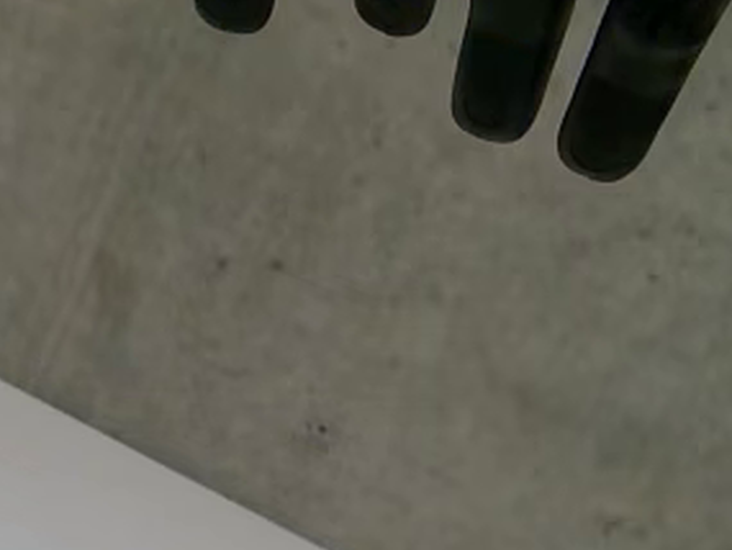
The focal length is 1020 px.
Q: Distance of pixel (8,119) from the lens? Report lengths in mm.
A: 716 mm
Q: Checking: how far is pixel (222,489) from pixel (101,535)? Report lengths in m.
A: 0.155 m
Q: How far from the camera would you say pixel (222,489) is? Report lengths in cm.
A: 71.3 cm
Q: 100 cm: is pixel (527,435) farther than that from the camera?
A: No
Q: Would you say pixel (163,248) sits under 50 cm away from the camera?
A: No
